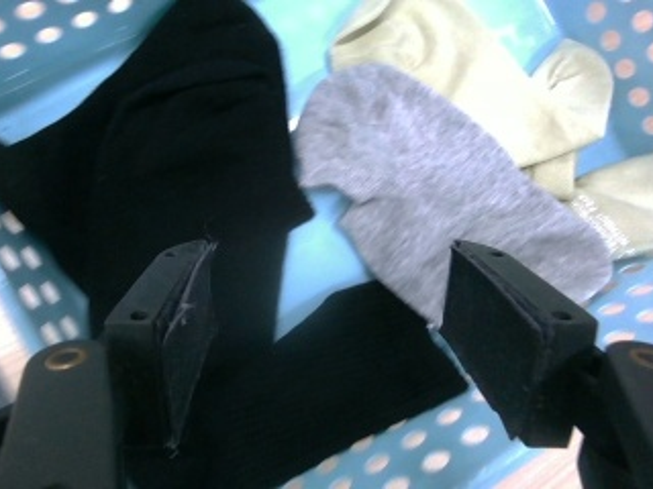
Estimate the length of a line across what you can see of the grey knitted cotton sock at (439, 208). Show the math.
Real size ~ 8.0 cm
Edge pixels: (377, 277), (498, 144)
Apparent size = sqrt((498 - 377)**2 + (277 - 144)**2) = 180 px
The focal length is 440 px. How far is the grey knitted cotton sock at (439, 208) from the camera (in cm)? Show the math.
Distance from the camera = focal length * real size / apparent size = 440 * 8.0 / 180 = 19.6 cm
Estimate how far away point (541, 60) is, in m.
0.22
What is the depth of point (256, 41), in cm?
18.9
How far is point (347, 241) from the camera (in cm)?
20.2
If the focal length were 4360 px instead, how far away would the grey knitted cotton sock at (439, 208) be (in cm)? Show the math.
Distance from the camera = focal length * real size / apparent size = 4360 * 8.0 / 180 = 193.8 cm
